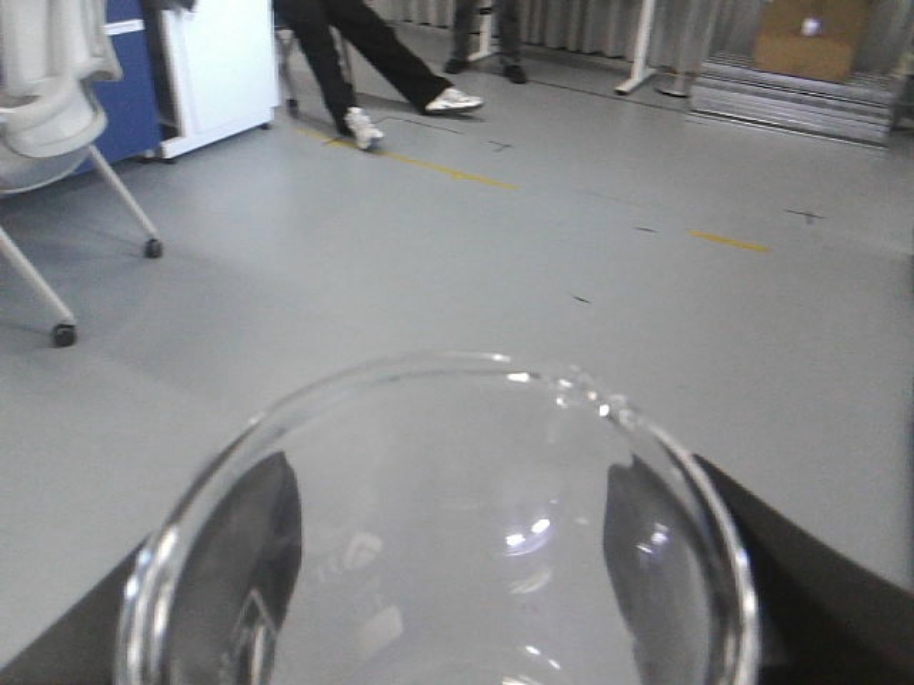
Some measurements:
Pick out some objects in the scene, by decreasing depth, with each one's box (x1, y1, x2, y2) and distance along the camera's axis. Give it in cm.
white sneaker: [426, 87, 484, 114]; 351.6 cm
white sneaker: [344, 107, 384, 151]; 304.3 cm
white cabinet: [157, 0, 278, 158]; 285.3 cm
gray office chair: [0, 0, 163, 347]; 158.8 cm

